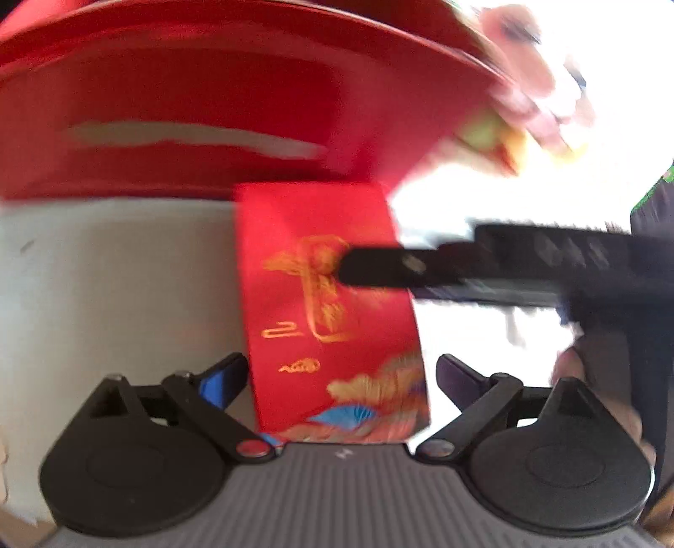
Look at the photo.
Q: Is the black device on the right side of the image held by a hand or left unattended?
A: It is held by a hand.
Q: How much greater is the camera distance to the spot at column 363, row 172 than to the spot at column 210, row 163? Measure in cm. Leave out the unit.
A: 2.8
Q: Pick the farther one: the spot at column 161, row 117 or the table seen at column 118, row 287.
A: table seen at column 118, row 287
Q: Range to the spot at column 182, row 131? Measure in cm. Leave out the unit.
A: 11.4
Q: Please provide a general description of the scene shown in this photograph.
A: A red packet with gold markings is visible between the dark jaws of a gripper, above a pale surface. A large, glossy red object occupies the top left, and blurry, colourful toy-like items appear at the top right. A black device extends into view from the right, where part of a hand can also be seen.
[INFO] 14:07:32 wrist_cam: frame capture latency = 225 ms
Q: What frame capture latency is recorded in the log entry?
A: 225 ms
Q: what depth is the spot at column 138, row 63 at
Measure in cm. Leave out the unit.
A: 7.2
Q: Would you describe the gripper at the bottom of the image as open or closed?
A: It is open.
